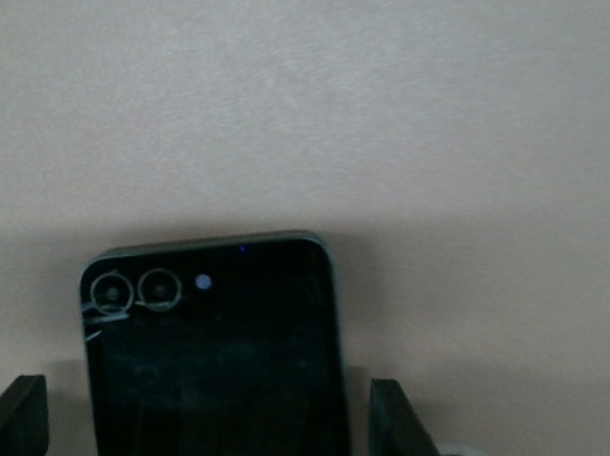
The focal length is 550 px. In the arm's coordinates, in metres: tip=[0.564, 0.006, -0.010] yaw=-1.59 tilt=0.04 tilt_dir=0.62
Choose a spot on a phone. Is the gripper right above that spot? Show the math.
Phone: pixel (213, 337)
Going straight down, the gripper lands at: (209, 391)
Gap right in the picture: about 0.003 m
Gap up in the picture: about 0.022 m
Picture right, in the arm's axes = (cos(yaw), sin(yaw)) = (cos(-1.59), sin(-1.59)) = (-0.019, -1.000)
Picture up, in the arm's axes = (-sin(yaw), cos(yaw)) = (1.000, -0.019)
Move = gap right * picture right + gap up * picture up = 0.003 * (-0.019, -1.000) + 0.022 * (1.000, -0.019) = (0.022, -0.003) m
Goal = tip + move = (0.564, 0.006) + (0.022, -0.003) = (0.586, 0.003) m
Distance to move = sqrt(0.022^2 + (-0.003)^2) = 0.022 m
Lined up (within 0.02 m)? 0.022 >= 0.02, so no
